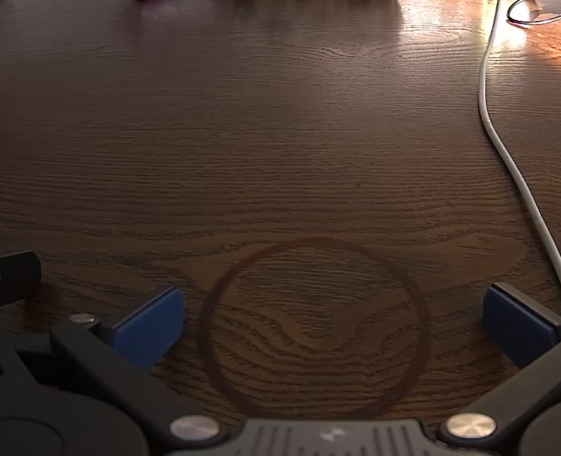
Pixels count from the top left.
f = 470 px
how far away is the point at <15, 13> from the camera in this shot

50.9 centimeters.

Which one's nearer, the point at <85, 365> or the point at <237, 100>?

The point at <85, 365>.

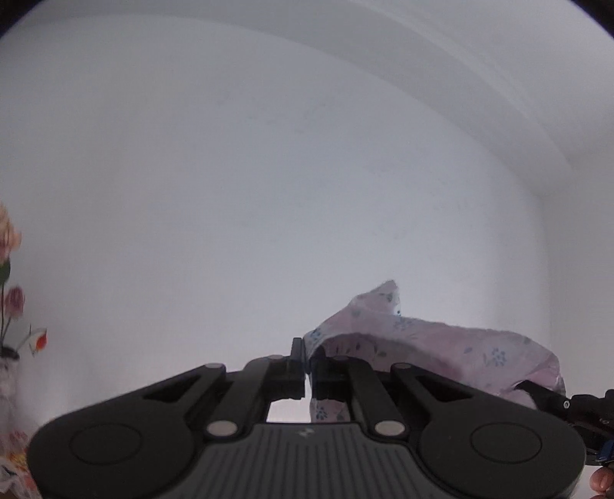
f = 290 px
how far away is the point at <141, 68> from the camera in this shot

59.5 centimeters.

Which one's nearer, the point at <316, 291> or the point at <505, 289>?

The point at <316, 291>.

